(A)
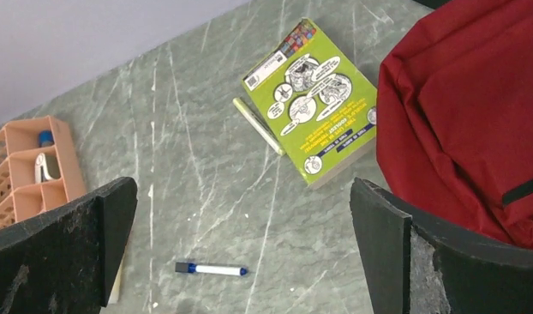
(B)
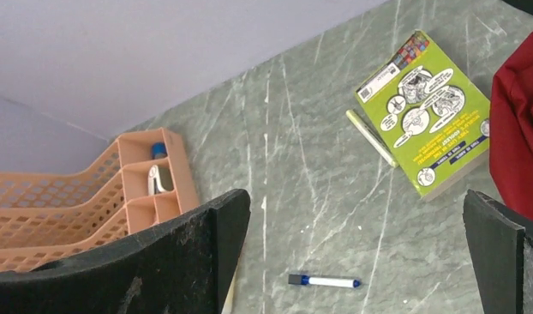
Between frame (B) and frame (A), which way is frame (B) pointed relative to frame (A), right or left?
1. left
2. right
1. left

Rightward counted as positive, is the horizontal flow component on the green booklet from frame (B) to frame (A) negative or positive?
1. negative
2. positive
1. negative

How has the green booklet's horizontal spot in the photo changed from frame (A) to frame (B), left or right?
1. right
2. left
1. right

